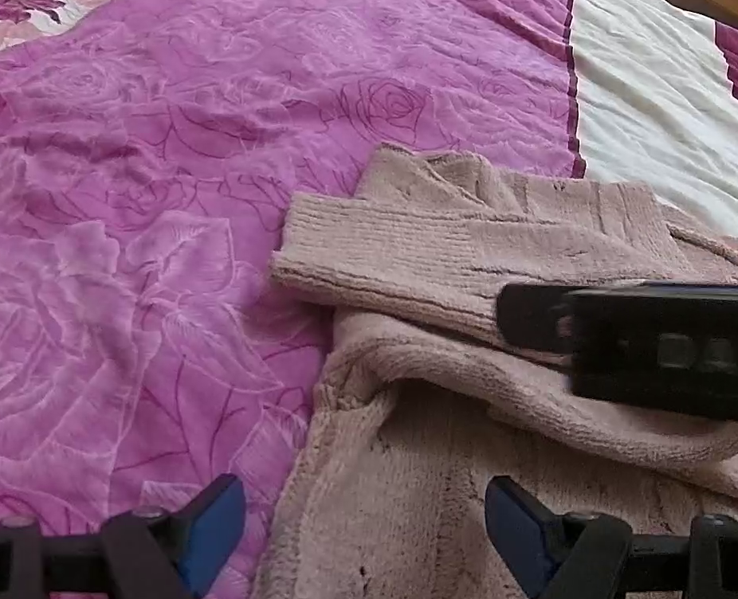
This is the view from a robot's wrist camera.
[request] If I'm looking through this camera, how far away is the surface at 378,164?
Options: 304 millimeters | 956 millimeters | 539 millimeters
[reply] 304 millimeters
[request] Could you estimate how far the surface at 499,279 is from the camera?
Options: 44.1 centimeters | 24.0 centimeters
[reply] 24.0 centimeters
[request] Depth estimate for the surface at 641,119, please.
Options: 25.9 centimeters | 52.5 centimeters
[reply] 52.5 centimeters
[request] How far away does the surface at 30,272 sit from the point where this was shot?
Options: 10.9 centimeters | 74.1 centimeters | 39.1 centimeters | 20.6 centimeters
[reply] 20.6 centimeters
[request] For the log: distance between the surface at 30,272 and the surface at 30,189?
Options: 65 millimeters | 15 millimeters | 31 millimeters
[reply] 65 millimeters
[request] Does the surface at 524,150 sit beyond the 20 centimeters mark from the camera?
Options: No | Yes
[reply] Yes
